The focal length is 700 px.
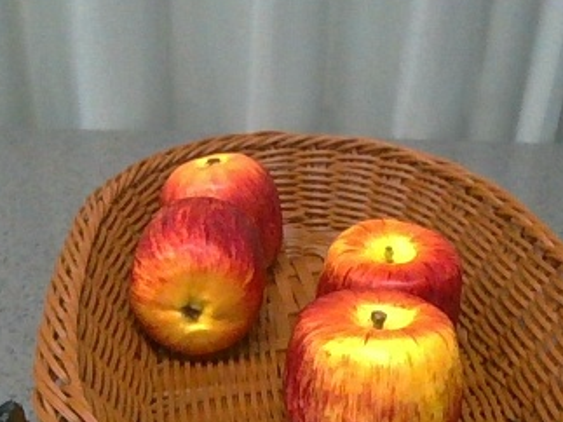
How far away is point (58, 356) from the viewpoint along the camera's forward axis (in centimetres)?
24.4

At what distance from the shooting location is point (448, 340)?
0.264 meters

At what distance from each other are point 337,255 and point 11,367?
17.3cm

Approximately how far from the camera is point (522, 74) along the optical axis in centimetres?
68.7

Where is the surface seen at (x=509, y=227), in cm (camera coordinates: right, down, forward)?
(12.0, 0.9, 37.5)

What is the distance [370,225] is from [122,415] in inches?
5.65

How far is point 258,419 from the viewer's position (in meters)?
0.300

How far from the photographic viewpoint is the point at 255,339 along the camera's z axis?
355 millimetres

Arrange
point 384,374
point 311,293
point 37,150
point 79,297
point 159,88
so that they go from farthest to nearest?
1. point 159,88
2. point 37,150
3. point 311,293
4. point 79,297
5. point 384,374

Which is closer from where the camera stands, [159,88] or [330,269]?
[330,269]

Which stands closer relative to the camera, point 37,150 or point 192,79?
point 37,150

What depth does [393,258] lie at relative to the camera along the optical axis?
0.311 meters

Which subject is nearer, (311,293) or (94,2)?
(311,293)

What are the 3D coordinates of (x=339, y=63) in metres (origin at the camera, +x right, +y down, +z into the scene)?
(0.055, -0.141, 0.690)

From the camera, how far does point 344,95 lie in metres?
0.704

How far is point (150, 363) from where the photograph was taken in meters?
0.323

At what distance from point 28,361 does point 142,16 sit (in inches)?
15.75

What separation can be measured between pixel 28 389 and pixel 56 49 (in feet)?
1.405

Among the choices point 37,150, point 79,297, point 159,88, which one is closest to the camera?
point 79,297

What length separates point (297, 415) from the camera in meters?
0.263

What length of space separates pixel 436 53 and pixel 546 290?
0.371 m

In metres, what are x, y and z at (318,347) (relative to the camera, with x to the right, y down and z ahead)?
(0.014, 0.051, 0.259)

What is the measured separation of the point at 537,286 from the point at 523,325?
0.020 metres
